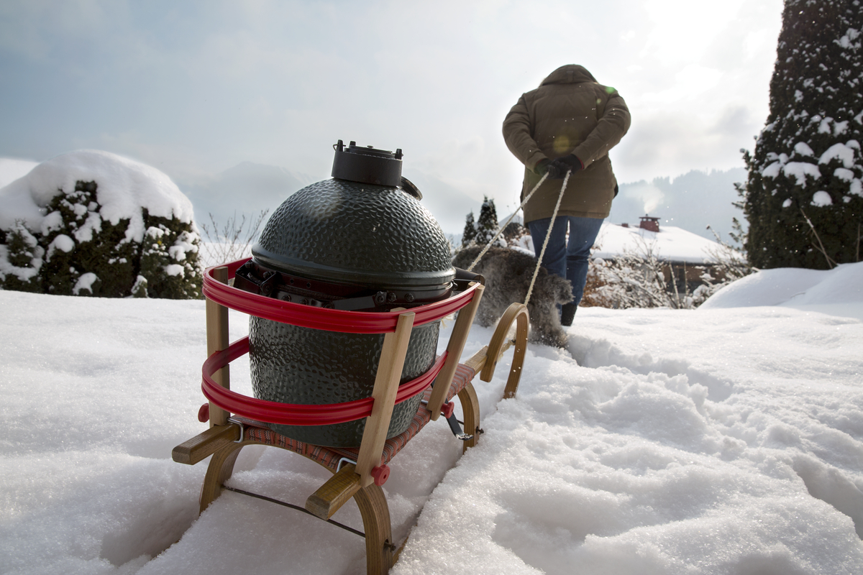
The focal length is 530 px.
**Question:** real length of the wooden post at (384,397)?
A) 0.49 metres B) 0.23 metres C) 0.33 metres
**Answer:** C

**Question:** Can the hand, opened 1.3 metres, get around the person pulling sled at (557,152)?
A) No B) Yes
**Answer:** B

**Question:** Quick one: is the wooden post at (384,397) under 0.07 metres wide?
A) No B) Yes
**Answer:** B

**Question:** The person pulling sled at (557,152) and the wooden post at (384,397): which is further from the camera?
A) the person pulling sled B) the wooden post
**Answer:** A

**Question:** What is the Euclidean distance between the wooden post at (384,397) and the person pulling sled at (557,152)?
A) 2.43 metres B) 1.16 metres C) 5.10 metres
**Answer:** A

